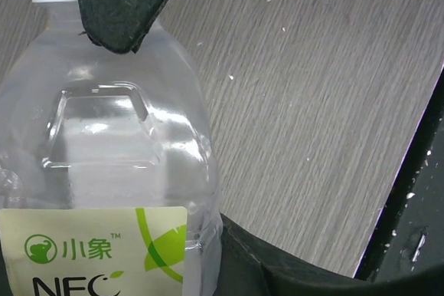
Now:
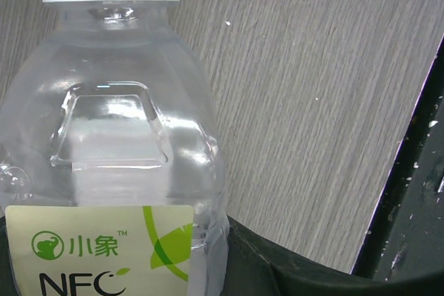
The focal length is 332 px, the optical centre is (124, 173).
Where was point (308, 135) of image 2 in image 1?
[298, 193]
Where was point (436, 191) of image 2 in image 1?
[411, 260]
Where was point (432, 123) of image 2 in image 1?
[409, 195]
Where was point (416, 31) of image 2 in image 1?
[398, 110]
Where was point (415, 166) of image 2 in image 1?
[393, 233]
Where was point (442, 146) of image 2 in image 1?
[417, 218]
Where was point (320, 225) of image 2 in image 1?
hidden
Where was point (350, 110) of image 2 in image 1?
[338, 174]
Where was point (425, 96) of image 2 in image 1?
[404, 169]
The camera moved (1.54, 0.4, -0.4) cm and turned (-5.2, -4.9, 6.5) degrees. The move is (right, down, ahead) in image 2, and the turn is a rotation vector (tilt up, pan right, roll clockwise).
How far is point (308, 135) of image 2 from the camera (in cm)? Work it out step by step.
In image 1: (298, 193)
Lens distortion: small
Without the rotation = (298, 193) rotated by (5.2, 4.9, -6.5) degrees = (336, 141)
Disparity in x = 336 − 308 = 28 px
Pixels from centre = 336 − 124 = 212 px
Depth = (focal length × move right − pixels from centre × move ahead) / disparity = (332 × 1.54 − 212 × (-0.4)) / 28 = (511.28 − (-84.8)) / 28 = 596.08 / 28 = 21.3 cm
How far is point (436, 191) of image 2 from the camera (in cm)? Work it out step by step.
In image 1: (411, 260)
Lens distortion: too large to triangulate
Depth ≈ 20.9 cm
